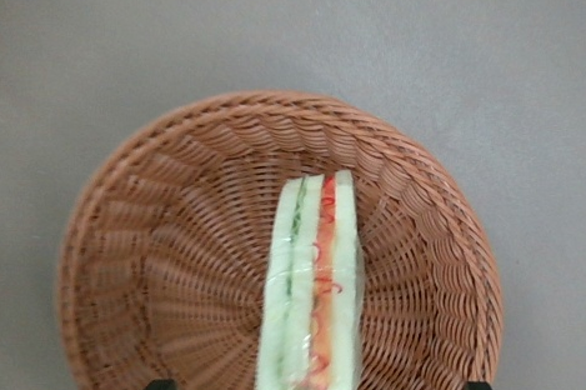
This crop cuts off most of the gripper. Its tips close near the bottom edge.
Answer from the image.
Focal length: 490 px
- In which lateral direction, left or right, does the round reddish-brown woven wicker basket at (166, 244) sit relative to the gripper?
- left
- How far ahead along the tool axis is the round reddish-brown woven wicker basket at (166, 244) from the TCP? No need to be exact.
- 0.19 m
